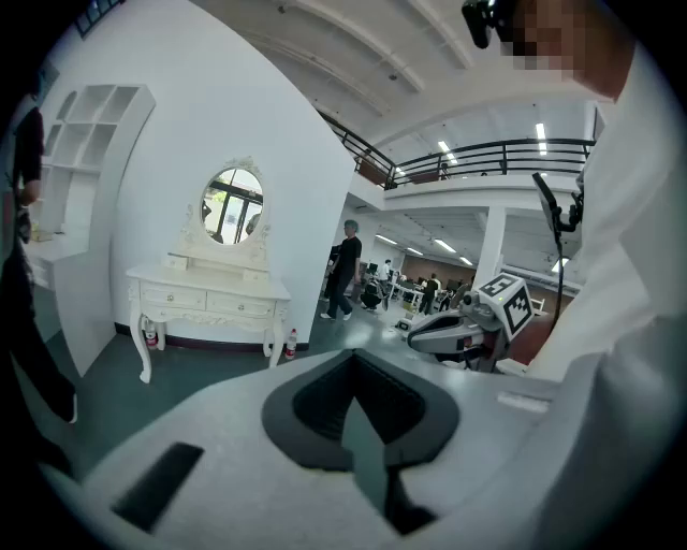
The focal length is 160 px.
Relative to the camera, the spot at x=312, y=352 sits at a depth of 6.0 feet.
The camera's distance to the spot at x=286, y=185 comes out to 4.1 feet.
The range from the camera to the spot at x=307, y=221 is 4.8 feet.
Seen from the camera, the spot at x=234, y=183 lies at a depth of 3.4 feet.
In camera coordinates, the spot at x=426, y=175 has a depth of 10.6 feet.
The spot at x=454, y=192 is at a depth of 7.9 feet.
